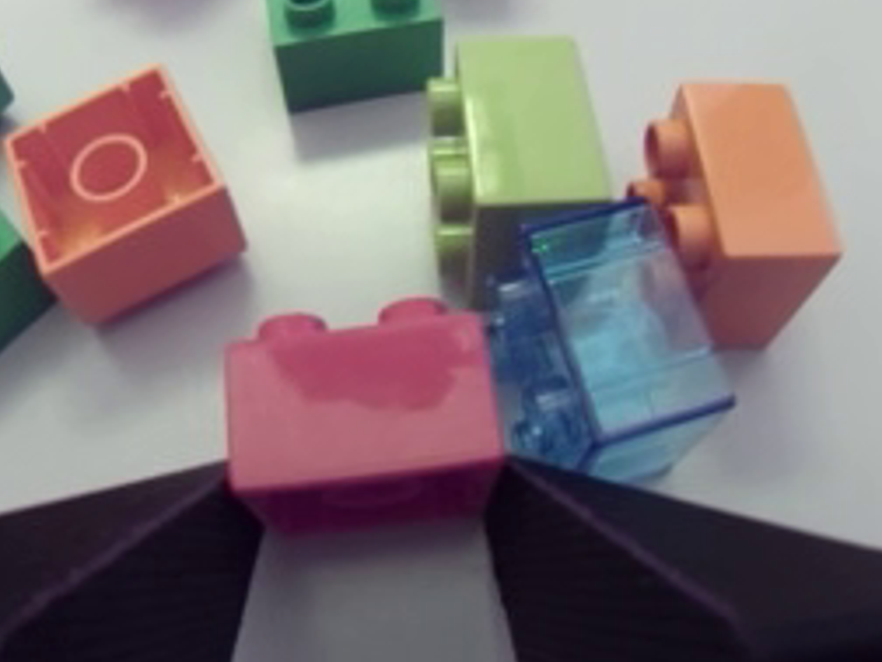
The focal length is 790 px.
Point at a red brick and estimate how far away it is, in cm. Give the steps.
Position in the image: (365, 408)
Endpoints: (230, 433), (494, 404)
Size in the image = √((494 − 230)² + (433 − 404)²) = 266 px
Physical size ≈ 3.3 cm
Distance = focal length × physical size ÷ size in the image = 790 × 3.3 ÷ 266 = 9.8 cm
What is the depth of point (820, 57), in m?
0.156
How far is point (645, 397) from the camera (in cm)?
9.0
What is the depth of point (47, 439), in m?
0.123
